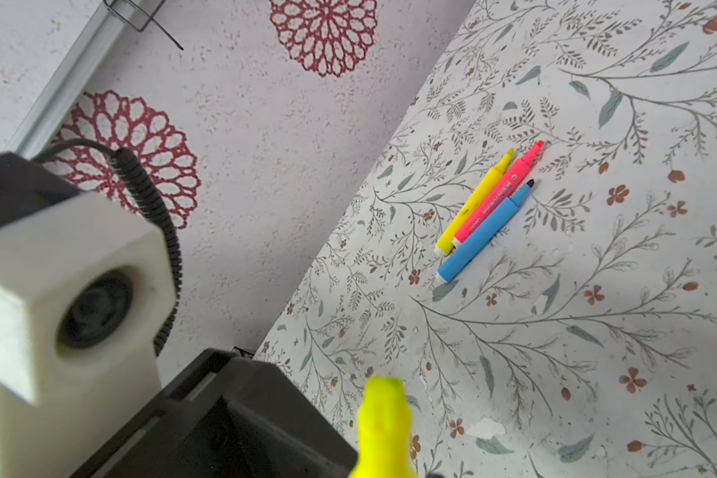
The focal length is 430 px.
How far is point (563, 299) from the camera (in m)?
0.32
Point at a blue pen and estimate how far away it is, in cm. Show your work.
Position in the image: (506, 210)
Endpoints: (440, 278), (533, 181)
Size in the image = sqrt((533 - 440)^2 + (278 - 181)^2) = 134 px
Physical size ≈ 11.9 cm
Distance from the camera = focal length * physical size / size in the image = 430 * 11.9 / 134 = 38.2 cm
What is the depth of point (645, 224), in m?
0.30
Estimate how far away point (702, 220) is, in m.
0.28
